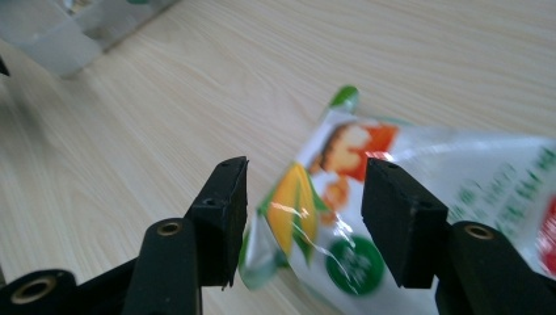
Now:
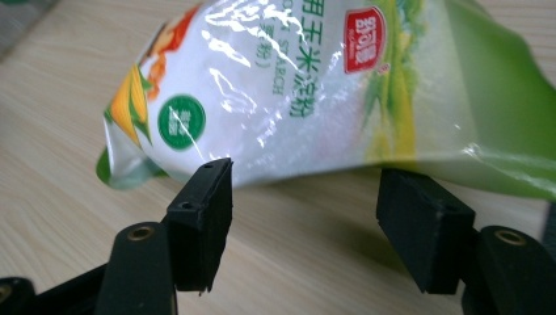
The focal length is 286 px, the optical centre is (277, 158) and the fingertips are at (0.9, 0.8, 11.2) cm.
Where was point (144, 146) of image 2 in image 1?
[297, 262]
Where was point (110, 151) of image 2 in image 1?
[251, 243]
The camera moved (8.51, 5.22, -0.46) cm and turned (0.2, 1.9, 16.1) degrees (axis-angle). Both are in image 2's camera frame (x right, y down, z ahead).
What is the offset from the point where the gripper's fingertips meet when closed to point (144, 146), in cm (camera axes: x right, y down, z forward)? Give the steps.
Match in image 1: (297, 262)
Lens distortion: small
Without the rotation = (297, 262) rotated by (-0.2, -1.9, -16.1) degrees = (316, 254)
Disparity in x = 316 - 144 = 172 px
Pixels from centre = 316 - 277 = 39 px
Depth = (focal length * move right - pixels from centre * move ahead) / disparity = (286 * 8.51 - 39 * (-0.46)) / 172 = (2433.86 - (-17.94)) / 172 = 2451.8 / 172 = 14.3 cm
Right of the camera = (x - centre x) * depth / focal length = (144 - 277) * 14.3 / 286 = -6.7 cm
Down from the camera = (y - centre y) * depth / focal length = (146 - 158) * 14.3 / 286 = -0.6 cm
From the fingertips = (right, down, depth) - fingertips = (-6.7, -0.6, 14.3) - (0.9, 0.8, 11.2) = (-7.6, -1.4, 3.1) cm
Between the fingers? no
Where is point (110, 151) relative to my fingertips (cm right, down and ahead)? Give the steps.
Match in image 1: (251, 243)
Lens distortion: small
Without the rotation = (251, 243) rotated by (-0.2, -1.9, -16.1) degrees = (266, 249)
Disparity in x = 266 - 110 = 156 px
Pixels from centre = 266 - 277 = -11 px
Depth = (focal length * move right - pixels from centre * move ahead) / disparity = (286 * 8.51 - (-11) * (-0.46)) / 156 = (2433.86 - 5.06) / 156 = 2428.8 / 156 = 15.6 cm
Right of the camera = (x - centre x) * depth / focal length = (110 - 277) * 15.6 / 286 = -9.1 cm
Down from the camera = (y - centre y) * depth / focal length = (151 - 158) * 15.6 / 286 = -0.4 cm
From the fingertips = (right, down, depth) - fingertips = (-9.1, -0.4, 15.6) - (0.9, 0.8, 11.2) = (-10.0, -1.2, 4.4) cm
Between the fingers? no
